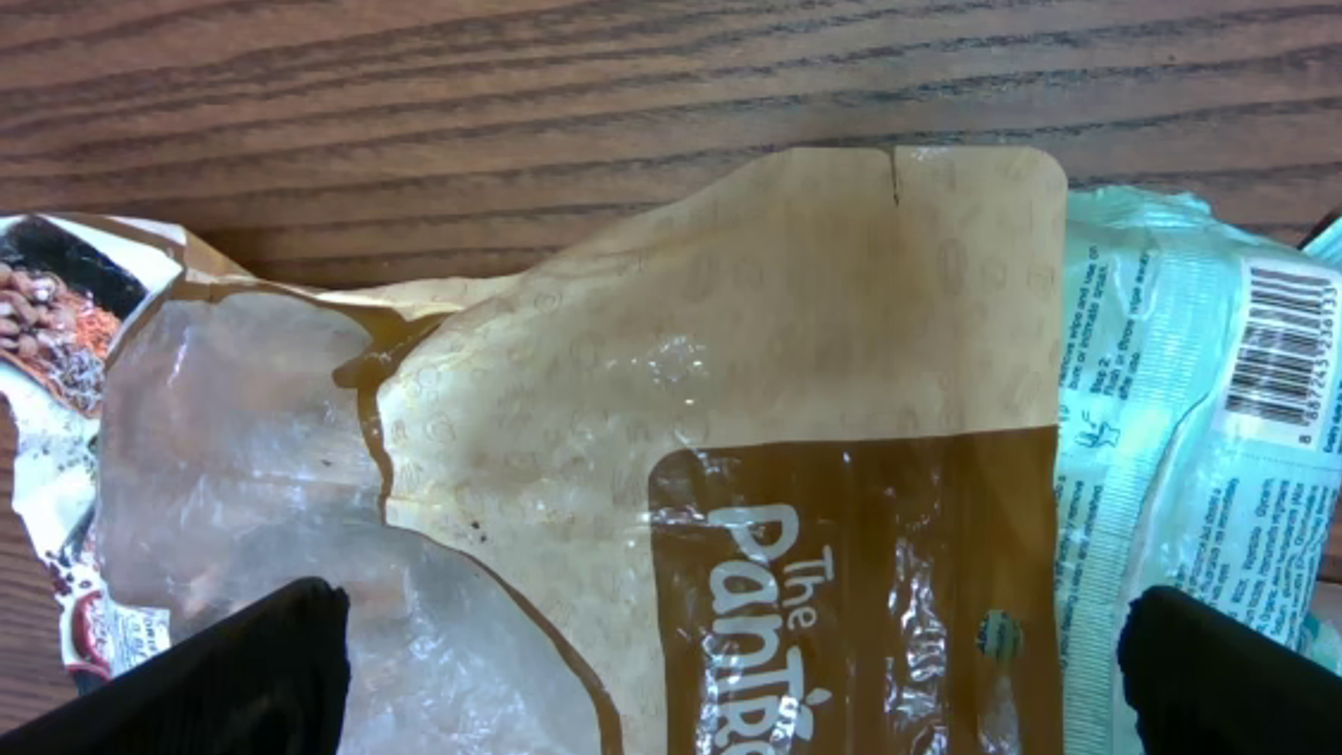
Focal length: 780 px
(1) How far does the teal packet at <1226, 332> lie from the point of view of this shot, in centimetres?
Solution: 12.1
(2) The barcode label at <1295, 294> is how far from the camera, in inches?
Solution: 4.7
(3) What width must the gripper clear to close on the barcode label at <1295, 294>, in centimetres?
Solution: 1.5
